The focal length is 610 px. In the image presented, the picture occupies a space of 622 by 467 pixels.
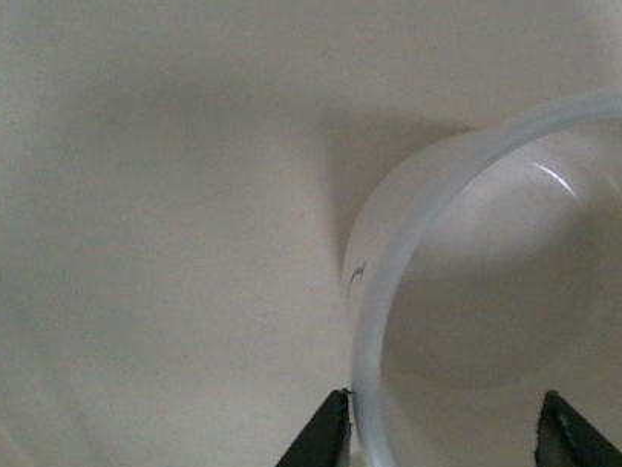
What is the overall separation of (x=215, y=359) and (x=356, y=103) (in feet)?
0.280

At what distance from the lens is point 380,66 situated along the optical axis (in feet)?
0.570

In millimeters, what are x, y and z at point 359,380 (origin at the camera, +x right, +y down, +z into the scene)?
(8, 24, 97)

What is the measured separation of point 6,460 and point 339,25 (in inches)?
6.33

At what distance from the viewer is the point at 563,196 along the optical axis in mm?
175

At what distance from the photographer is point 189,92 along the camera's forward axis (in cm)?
17.5

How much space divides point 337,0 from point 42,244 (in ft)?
0.352

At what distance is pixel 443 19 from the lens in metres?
0.172

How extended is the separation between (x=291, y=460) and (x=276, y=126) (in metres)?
0.113

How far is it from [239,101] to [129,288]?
0.204ft

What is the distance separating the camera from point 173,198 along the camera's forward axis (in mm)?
178

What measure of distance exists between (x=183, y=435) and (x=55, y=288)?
0.057 metres

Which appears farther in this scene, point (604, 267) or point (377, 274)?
point (604, 267)

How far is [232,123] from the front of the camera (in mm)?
176

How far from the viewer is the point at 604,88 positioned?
0.174 meters

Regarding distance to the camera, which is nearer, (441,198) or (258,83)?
(441,198)

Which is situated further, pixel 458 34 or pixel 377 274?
pixel 458 34

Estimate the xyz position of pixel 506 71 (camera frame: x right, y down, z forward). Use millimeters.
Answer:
(56, -47, 173)

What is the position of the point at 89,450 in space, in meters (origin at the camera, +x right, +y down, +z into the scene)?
(-0.067, 0.066, 0.189)

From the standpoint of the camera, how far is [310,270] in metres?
0.180

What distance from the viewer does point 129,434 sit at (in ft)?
0.617
